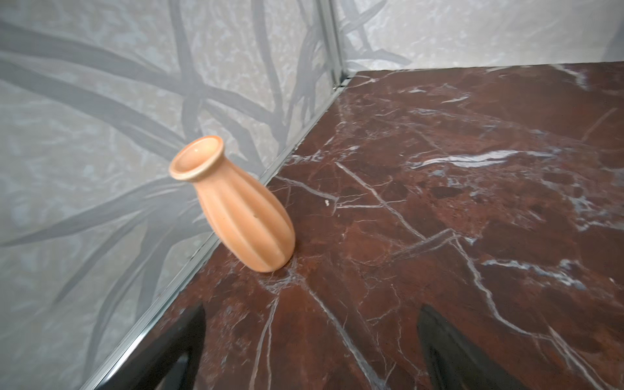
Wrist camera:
What does the vase at (243, 213) measure lengthwise (cm)? 12.4
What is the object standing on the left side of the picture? A ribbed, peach-orange vase
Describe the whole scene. A peach-orange vase with a ribbed body stands on a dark reddish-brown surface with white, marble-like veins. Pale panels with grey, branch-like streaks rise along the left and back. Two dark, blurry shapes, likely the gripper's fingers, show at the bottom edge.
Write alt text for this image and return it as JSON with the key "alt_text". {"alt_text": "A peach-orange ribbed vase on a dark red-brown marbled surface beside pale panels with grey streaks"}
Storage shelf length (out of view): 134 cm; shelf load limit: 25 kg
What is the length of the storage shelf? The storage shelf is 134 cm long.
